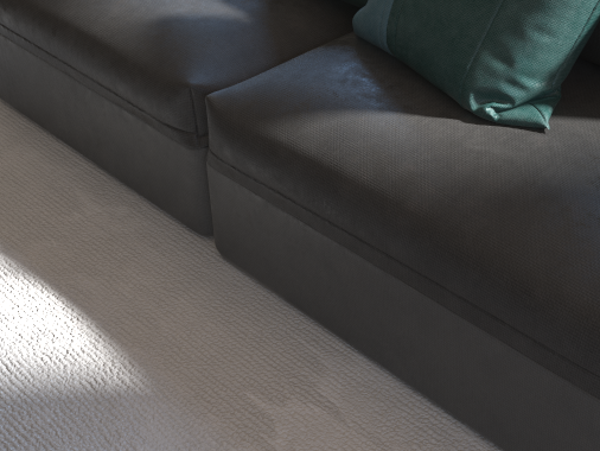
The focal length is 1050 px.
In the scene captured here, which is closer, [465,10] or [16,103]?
[465,10]

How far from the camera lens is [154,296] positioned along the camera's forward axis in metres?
2.05

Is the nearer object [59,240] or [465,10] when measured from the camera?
[465,10]

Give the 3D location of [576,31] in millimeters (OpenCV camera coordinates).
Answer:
(444, -311, 1681)

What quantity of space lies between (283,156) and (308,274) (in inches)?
8.7

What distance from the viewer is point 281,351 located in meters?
1.88

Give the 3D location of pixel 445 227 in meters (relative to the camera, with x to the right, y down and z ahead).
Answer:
(0.22, 0.00, 1.58)

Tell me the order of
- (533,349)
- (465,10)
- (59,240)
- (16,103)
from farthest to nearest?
(16,103) → (59,240) → (465,10) → (533,349)

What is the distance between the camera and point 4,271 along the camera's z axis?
85.5 inches

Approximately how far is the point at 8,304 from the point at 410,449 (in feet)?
2.86

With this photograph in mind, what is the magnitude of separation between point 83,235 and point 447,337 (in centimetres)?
95

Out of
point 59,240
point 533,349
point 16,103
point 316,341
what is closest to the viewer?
point 533,349

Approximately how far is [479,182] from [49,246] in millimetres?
1026

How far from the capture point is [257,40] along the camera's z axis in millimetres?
2145

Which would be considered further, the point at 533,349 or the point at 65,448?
the point at 65,448

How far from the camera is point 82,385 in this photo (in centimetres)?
185

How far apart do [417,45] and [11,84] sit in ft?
4.20

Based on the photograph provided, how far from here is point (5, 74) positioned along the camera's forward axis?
2.71 meters

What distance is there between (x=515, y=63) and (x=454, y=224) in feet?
1.01

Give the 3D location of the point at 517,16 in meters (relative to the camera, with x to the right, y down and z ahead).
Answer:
(0.35, -0.33, 1.68)

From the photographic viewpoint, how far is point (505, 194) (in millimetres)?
1572

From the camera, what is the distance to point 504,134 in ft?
5.55

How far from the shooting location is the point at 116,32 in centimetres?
225
